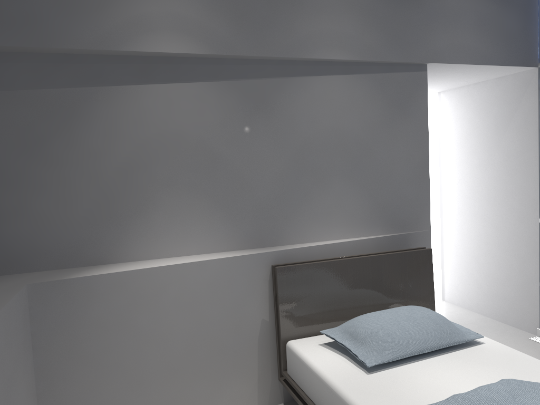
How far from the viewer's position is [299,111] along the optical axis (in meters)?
2.80

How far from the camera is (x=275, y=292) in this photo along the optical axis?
104 inches

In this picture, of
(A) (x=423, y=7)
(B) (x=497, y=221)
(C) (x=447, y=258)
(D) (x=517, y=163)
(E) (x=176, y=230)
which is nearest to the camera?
(E) (x=176, y=230)

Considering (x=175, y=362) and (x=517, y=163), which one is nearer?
(x=175, y=362)

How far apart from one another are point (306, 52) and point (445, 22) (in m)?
1.04

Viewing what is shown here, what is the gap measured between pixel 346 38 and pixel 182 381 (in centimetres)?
217

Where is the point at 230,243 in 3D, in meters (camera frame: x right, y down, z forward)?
(-0.23, 0.24, 2.71)

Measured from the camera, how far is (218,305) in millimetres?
2524

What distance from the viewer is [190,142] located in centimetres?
260

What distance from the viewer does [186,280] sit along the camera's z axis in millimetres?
2443

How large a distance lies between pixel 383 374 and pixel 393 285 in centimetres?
80

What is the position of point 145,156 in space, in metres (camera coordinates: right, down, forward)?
(-0.67, -0.25, 2.53)

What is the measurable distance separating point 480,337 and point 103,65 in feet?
7.84

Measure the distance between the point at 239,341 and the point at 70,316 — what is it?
892 mm

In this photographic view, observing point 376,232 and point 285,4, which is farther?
point 376,232

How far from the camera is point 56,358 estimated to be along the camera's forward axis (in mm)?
2189

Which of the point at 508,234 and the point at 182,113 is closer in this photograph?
the point at 182,113

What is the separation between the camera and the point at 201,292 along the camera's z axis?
2479 millimetres

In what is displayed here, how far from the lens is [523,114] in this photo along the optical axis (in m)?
3.53

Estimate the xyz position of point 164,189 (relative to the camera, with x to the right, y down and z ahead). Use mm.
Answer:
(-581, -74, 2569)

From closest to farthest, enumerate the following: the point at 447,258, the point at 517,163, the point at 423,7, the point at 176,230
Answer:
1. the point at 176,230
2. the point at 423,7
3. the point at 517,163
4. the point at 447,258

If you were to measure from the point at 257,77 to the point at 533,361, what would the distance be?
2022 millimetres

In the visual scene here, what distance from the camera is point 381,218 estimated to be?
303 centimetres
